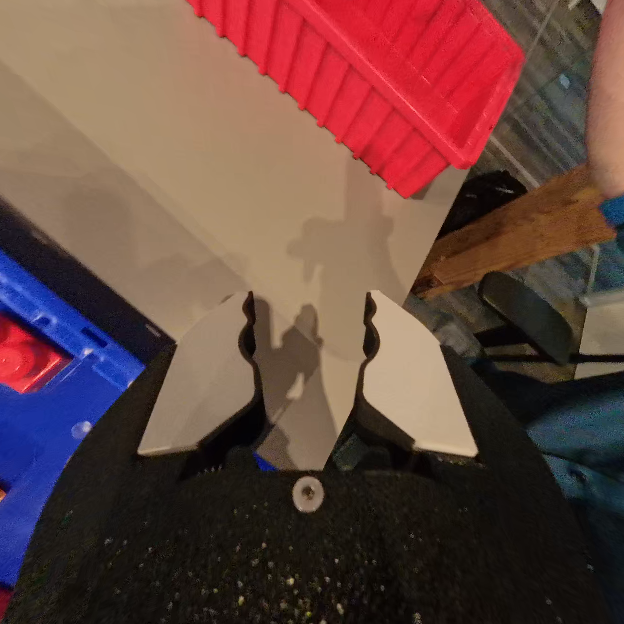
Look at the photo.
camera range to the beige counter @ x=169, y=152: 0.281m
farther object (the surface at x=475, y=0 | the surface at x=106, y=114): The surface at x=475, y=0
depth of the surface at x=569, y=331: 0.523m
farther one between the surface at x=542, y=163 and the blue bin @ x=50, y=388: The surface at x=542, y=163
